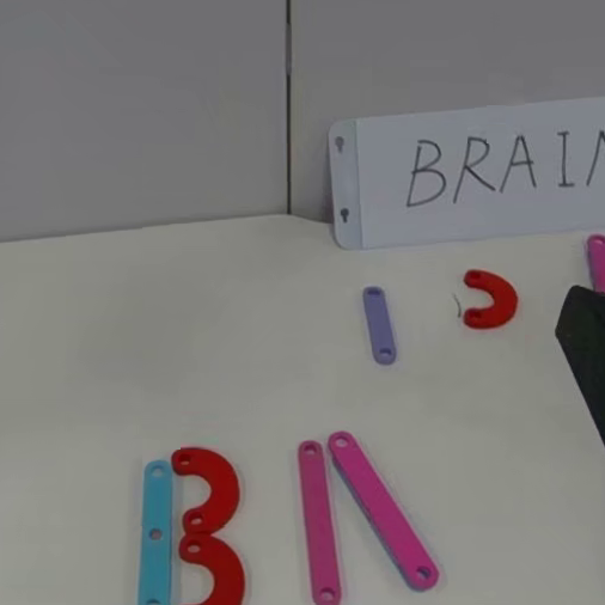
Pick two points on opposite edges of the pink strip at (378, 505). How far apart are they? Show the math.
Real size ~ 12.4 cm
Opposite edges: (332, 434), (430, 587)
Apparent size = sqrt((430 - 332)**2 + (587 - 434)**2) = 182 px
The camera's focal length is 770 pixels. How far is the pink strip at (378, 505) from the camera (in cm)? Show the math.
Distance = focal length * real size / apparent size = 770 * 12.4 / 182 = 52.5 cm
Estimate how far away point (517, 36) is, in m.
0.64
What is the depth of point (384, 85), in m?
0.66
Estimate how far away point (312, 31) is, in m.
0.62
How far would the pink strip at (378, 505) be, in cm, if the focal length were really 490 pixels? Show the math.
Distance = focal length * real size / apparent size = 490 * 12.4 / 182 = 33.4 cm
